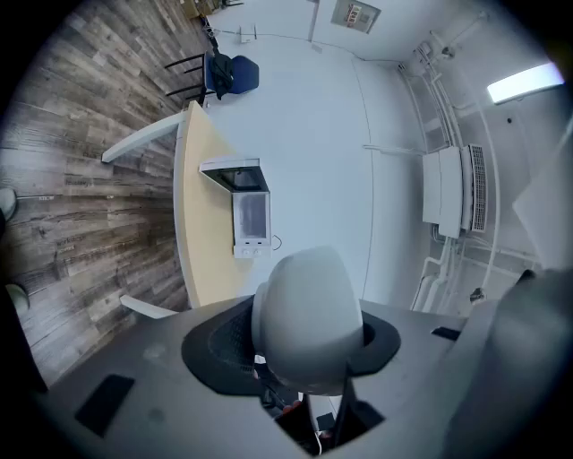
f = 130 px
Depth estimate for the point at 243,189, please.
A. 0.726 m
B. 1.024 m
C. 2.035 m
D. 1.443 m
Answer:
A. 0.726 m
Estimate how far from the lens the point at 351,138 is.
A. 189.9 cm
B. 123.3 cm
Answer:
B. 123.3 cm
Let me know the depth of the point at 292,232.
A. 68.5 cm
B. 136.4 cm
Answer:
B. 136.4 cm
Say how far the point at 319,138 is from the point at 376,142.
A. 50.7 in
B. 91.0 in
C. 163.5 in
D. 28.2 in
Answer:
D. 28.2 in
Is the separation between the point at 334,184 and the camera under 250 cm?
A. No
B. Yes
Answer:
B. Yes
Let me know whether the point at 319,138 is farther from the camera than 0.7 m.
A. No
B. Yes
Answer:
B. Yes
